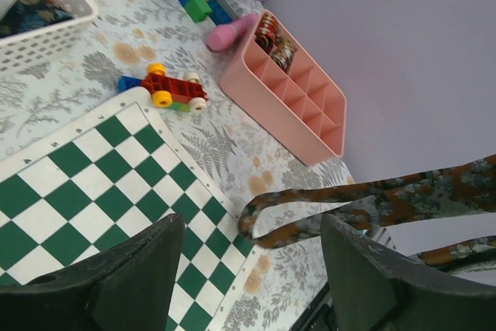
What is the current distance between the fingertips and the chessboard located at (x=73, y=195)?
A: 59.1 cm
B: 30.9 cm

B: 30.9 cm

